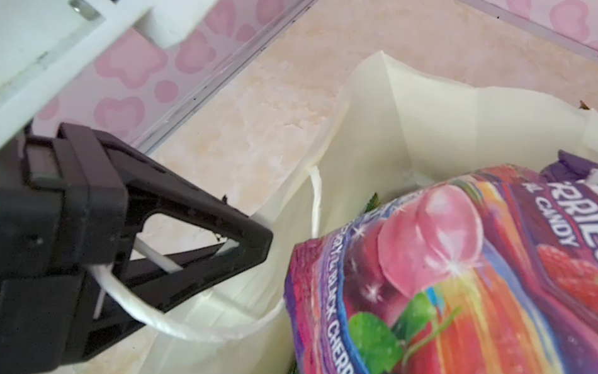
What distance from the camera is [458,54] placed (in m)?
0.530

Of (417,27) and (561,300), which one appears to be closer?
(561,300)

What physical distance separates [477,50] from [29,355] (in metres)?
0.533

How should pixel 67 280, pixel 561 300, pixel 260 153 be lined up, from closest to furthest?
pixel 561 300, pixel 67 280, pixel 260 153

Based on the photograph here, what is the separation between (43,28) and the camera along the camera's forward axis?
5.77 inches

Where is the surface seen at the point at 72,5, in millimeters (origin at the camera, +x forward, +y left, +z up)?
(145, 65, 51)

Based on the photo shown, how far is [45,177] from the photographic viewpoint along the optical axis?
14.7 cm

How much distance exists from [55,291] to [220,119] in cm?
47.8

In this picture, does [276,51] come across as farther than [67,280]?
Yes

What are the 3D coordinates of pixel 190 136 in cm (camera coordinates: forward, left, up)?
(61.8, 13.6, 6.4)

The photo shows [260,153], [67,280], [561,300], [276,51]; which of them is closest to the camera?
[561,300]

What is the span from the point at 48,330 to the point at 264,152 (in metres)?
0.422

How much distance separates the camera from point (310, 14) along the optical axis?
655 mm

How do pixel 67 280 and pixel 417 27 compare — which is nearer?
pixel 67 280

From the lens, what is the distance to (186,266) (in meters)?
0.209

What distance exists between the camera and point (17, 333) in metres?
0.148

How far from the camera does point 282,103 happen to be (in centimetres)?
59.3

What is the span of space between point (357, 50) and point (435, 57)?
0.113 metres

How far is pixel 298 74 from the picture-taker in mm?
607

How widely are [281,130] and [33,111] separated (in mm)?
434

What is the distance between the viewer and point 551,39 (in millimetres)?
502

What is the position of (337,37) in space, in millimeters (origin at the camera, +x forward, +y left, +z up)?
(616, -59, 205)

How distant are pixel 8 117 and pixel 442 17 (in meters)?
0.550
